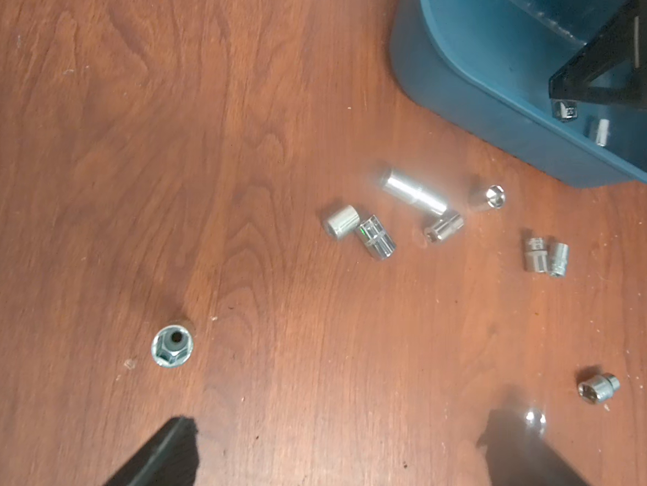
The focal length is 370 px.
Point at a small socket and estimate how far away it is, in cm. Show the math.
Pixel: (449, 223)
Opposite edges: (428, 238), (461, 215)
Size in the image = √((461 - 428)² + (238 - 215)²) = 40 px
Actual size ≈ 2.8 cm
Depth = focal length · actual size / size in the image = 370 · 2.8 / 40 = 25.9 cm
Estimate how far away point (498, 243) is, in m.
0.290
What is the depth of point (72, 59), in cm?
21.1
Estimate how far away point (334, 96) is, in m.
0.263
